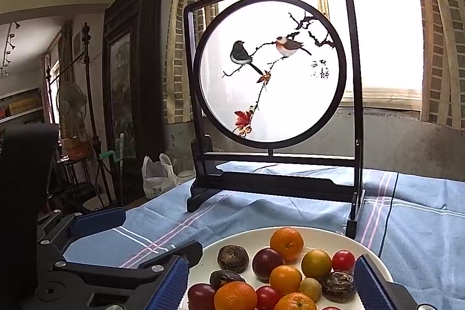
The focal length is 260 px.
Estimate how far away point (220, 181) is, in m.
0.576
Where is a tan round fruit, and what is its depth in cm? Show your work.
Position in the image: (315, 265)
Opposite edges: (301, 260), (331, 268)
Size in the image = √((331 - 301)² + (268 - 260)²) = 31 px
Actual size ≈ 3.7 cm
Distance = focal length · actual size / size in the image = 260 · 3.7 / 31 = 31.0 cm
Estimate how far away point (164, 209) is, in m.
0.539
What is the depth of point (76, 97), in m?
1.708
